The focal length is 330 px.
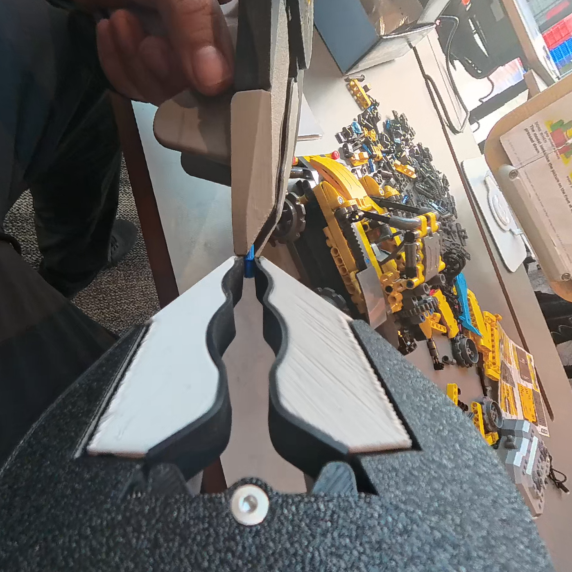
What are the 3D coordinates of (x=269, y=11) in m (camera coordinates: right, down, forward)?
(-0.007, -0.098, 0.120)

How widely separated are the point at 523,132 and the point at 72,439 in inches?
25.87

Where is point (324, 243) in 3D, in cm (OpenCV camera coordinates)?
(2.8, -3.4, 27.0)

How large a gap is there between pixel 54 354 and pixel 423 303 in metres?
0.283

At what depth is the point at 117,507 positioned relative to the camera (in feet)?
0.157

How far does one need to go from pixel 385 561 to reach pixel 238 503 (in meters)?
0.022

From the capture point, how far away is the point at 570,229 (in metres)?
0.564

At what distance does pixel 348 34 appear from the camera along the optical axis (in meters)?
0.408

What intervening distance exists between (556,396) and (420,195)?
44.8cm

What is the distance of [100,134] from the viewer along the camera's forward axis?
1.339 feet

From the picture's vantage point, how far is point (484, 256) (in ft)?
1.935

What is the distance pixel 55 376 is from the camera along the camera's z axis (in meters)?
0.229

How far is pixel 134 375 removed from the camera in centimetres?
7.5

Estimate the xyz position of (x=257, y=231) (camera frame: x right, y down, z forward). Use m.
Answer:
(-0.014, -0.023, 0.145)

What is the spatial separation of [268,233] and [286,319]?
69 millimetres

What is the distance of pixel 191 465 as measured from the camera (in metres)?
0.067

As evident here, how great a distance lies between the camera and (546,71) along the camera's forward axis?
5.483 feet

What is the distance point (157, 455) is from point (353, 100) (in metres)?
0.476
